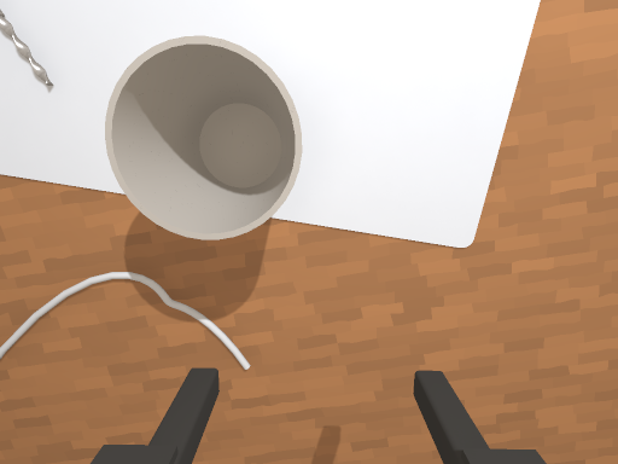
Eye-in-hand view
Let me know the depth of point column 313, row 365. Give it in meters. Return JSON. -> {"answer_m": 0.273}
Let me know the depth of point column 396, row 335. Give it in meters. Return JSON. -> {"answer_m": 0.267}
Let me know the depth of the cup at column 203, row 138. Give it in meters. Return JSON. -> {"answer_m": 0.229}
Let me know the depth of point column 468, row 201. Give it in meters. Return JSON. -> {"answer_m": 0.241}
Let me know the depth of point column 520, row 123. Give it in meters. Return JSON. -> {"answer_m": 0.231}
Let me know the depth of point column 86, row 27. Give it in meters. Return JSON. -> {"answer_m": 0.219}
